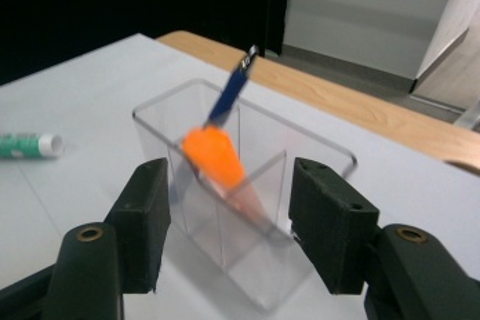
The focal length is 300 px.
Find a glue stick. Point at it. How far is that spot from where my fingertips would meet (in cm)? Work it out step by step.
Where the fingertips would meet: pixel (227, 182), depth ≈ 11.2 cm
Glue stick: pixel (10, 145), depth ≈ 31.9 cm
Ahead = object depth - fingertip depth = 31.9 - 11.2 = 20.7 cm
Right of the fingertips ≈ -21.6 cm
Down from the fingertips ≈ -2.8 cm
Total distance = √(ahead² + right² + down²) = √(20.7² + (-21.6)² + (-2.8)²) = 30.0 cm
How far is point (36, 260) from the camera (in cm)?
23.9
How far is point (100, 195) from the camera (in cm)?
28.5
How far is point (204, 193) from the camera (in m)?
0.17
